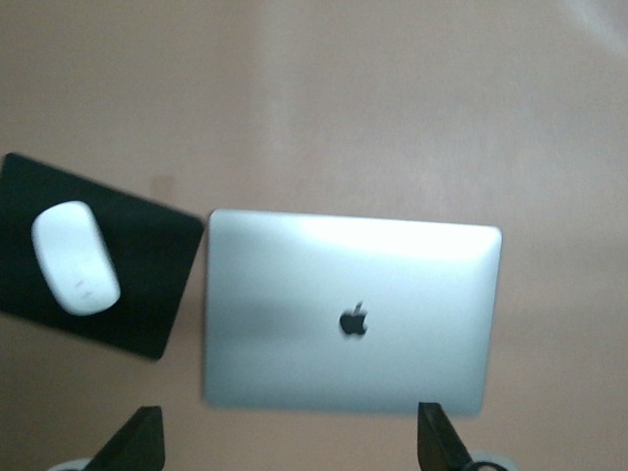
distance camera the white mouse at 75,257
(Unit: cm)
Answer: The white mouse at 75,257 sits about 42.1 centimetres away.
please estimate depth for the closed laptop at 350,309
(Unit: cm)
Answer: Around 45.4 centimetres.
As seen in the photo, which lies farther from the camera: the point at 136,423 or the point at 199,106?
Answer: The point at 199,106 is more distant.
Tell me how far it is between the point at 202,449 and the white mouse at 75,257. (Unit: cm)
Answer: 24.4 centimetres or so.
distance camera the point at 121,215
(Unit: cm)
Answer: Roughly 43.9 centimetres from the viewpoint.
